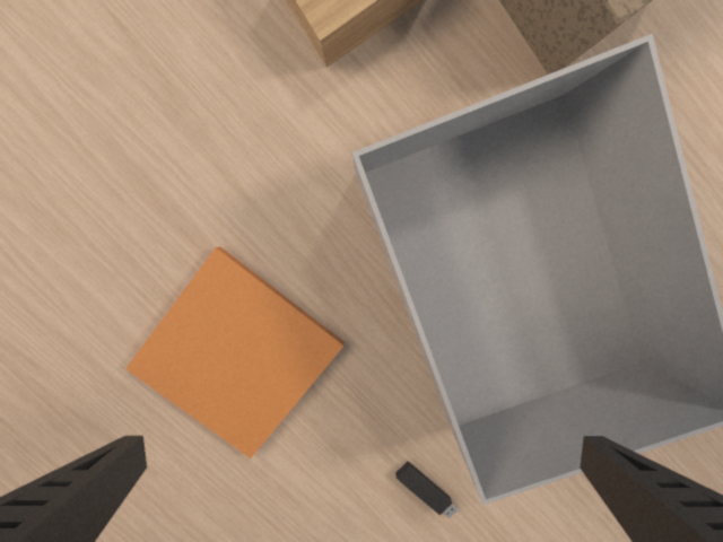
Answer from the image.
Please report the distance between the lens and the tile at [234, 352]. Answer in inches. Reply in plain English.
From where the picture was taken, the tile at [234, 352] is about 8.0 inches away.
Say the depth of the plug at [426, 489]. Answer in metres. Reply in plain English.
The plug at [426, 489] appears at a camera distance of 0.216 metres.
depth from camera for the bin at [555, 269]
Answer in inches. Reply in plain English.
The z-distance from the camera to the bin at [555, 269] is 7.9 inches.
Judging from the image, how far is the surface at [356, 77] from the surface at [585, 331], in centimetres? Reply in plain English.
The direct distance between the surface at [356, 77] and the surface at [585, 331] works out to 18.8 centimetres.
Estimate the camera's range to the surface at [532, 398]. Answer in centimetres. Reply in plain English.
The camera is separated from the surface at [532, 398] by 21.1 centimetres.
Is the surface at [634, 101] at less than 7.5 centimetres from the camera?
no
